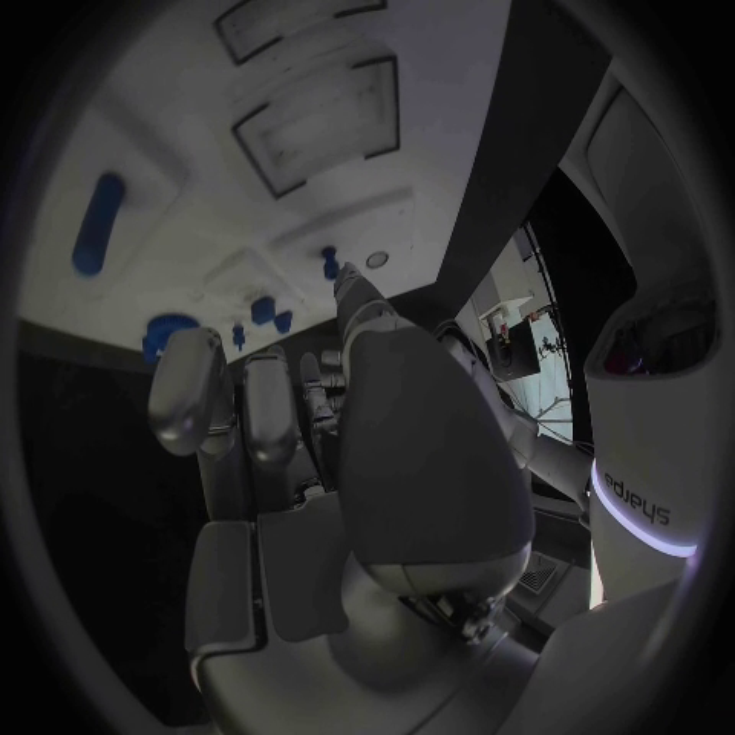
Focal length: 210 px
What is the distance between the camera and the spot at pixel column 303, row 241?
around 14.0 centimeters
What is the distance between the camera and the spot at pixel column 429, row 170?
around 10.9 centimeters
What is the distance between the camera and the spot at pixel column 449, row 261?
around 23.3 centimeters
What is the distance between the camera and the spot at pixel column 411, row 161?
around 10.1 centimeters
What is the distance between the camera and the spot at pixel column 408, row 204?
around 13.2 centimeters
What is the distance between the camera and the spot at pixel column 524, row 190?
around 13.2 centimeters
